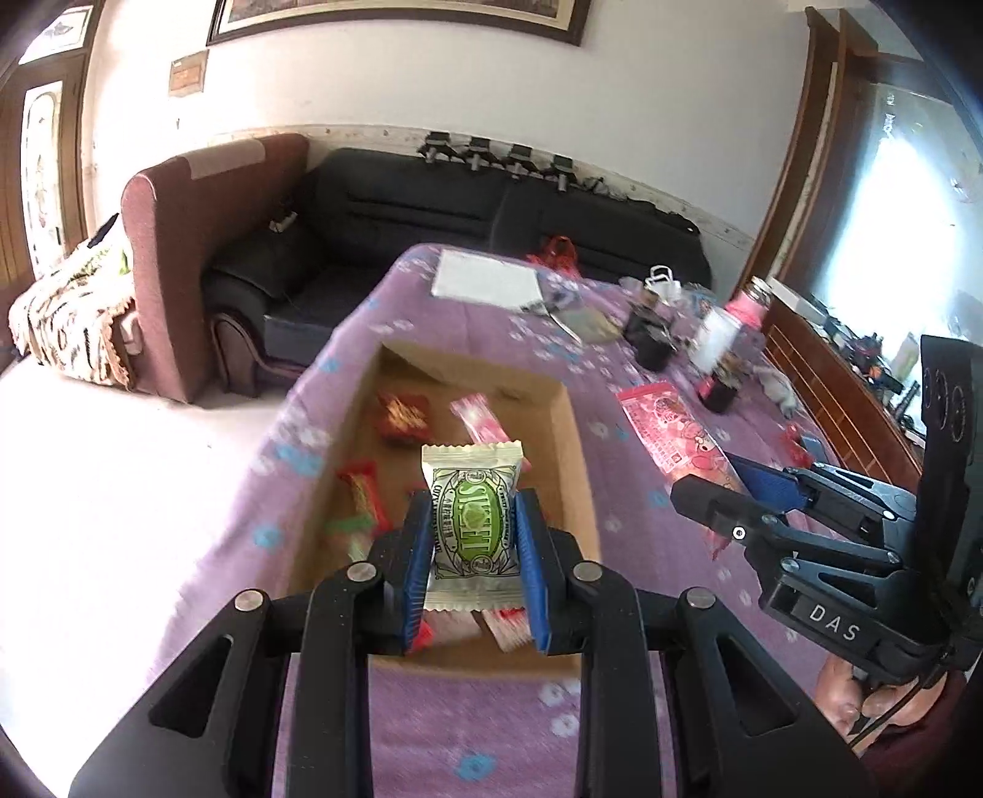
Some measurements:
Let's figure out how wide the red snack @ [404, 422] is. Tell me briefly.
Best guess: 4.5 cm.
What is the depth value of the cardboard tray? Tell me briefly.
Estimated at 42.0 cm.
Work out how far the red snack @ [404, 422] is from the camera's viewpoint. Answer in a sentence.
The depth is 33.4 cm.
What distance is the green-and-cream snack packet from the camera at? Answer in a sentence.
Its depth is about 11.6 cm.
